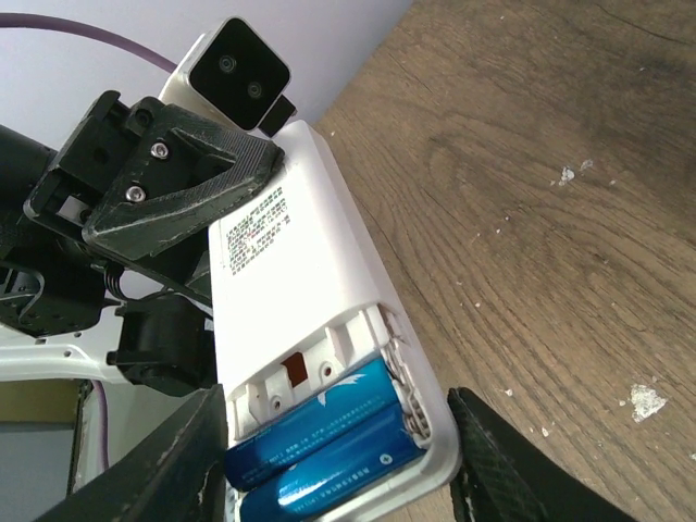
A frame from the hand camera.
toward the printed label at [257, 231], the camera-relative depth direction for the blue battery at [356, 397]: farther
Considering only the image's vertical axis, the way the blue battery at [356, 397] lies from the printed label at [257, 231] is down.
